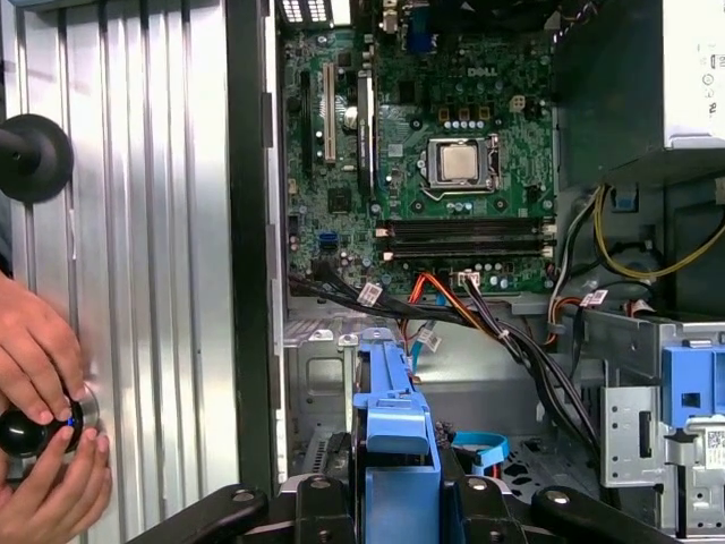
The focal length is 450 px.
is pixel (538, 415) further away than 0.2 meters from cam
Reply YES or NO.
YES.

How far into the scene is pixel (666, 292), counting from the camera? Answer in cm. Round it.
About 40 centimeters from the camera.

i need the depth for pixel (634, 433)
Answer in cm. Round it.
Roughly 27 centimeters from the viewpoint.

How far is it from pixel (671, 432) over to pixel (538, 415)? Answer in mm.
Roughly 110 millimeters.

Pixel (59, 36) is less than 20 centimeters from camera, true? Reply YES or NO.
NO.

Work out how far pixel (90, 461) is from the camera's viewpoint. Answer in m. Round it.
Roughly 0.41 meters.

